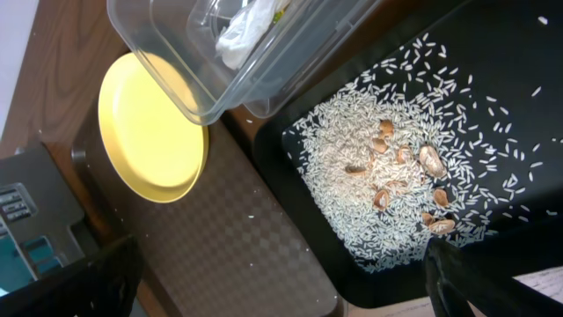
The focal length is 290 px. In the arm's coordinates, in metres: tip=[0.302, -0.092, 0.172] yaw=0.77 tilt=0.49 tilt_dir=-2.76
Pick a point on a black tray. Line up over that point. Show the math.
Black tray: at (484, 25)
Spot straight below the gripper: (369, 152)
Error right in the image ~ 0.070 m
Error up in the image ~ 0.098 m
Image right, in the arm's axes = (cos(yaw), sin(yaw)) = (cos(0.77), sin(0.77)) = (0.718, 0.696)
Image up, in the arm's axes = (-sin(yaw), cos(yaw)) = (-0.696, 0.718)
Move = error right * image right + error up * image up = 0.070 * (0.718, 0.696) + 0.098 * (-0.696, 0.718) = (-0.018, 0.119) m
Target = tip + move = (0.302, -0.092) + (-0.018, 0.119) = (0.284, 0.027) m
Length of the move = sqrt((-0.018)**2 + 0.119**2) = 0.120 m
Lined up already (within 0.02 m)? 0.120 >= 0.02, so no
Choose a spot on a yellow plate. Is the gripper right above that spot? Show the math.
Yellow plate: at (155, 143)
Spot straight below the gripper: (369, 152)
Error right in the image ~ -0.271 m
Error up in the image ~ -0.019 m, ignoring height (the point only appears above the landing spot because of the viewpoint)
Image right, in the arm's axes = (cos(yaw), sin(yaw)) = (cos(0.77), sin(0.77)) = (0.718, 0.696)
Image up, in the arm's axes = (-sin(yaw), cos(yaw)) = (-0.696, 0.718)
Move = error right * image right + error up * image up = -0.271 * (0.718, 0.696) + (-0.019) * (-0.696, 0.718) = (-0.181, -0.202) m
Target = tip + move = (0.302, -0.092) + (-0.181, -0.202) = (0.121, -0.294) m
Length of the move = sqrt((-0.181)**2 + (-0.202)**2) = 0.271 m
Lined up (within 0.02 m)? 0.271 >= 0.02, so no
